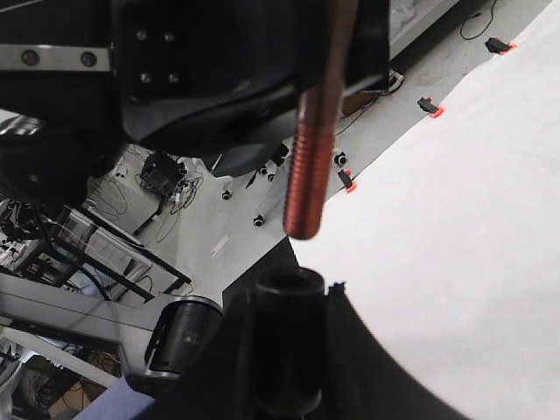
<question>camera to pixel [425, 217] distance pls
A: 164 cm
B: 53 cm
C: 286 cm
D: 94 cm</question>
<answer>B</answer>
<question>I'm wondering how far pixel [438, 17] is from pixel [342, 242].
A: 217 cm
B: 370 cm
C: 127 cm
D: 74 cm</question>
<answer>A</answer>
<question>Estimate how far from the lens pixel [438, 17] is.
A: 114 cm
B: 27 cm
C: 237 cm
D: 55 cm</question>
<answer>C</answer>
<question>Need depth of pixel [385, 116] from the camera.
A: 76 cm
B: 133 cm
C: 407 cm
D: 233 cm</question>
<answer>D</answer>
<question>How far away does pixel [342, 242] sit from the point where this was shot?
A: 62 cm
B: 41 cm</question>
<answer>A</answer>
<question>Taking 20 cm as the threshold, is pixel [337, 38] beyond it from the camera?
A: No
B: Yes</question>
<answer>A</answer>
